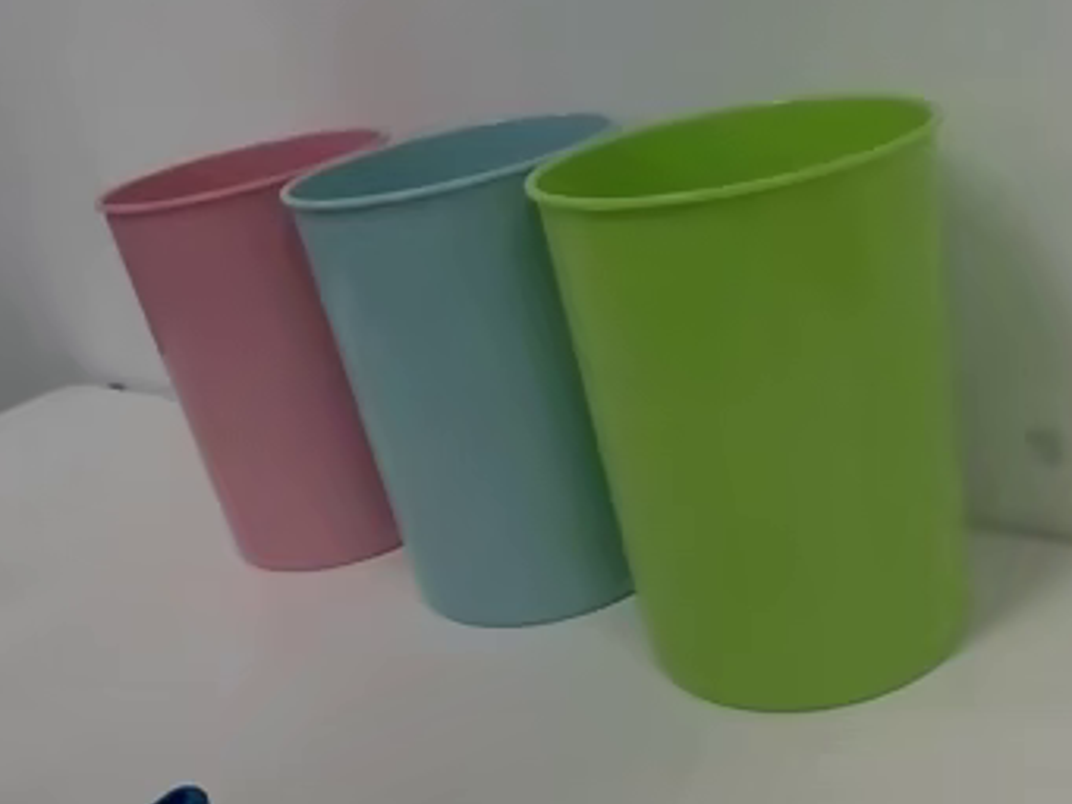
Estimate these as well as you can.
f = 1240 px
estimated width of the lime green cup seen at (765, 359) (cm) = 14.4
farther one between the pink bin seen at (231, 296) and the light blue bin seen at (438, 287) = pink bin
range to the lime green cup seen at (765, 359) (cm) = 44.9
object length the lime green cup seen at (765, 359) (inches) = 10.5
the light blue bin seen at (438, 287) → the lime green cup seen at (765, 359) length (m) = 0.164
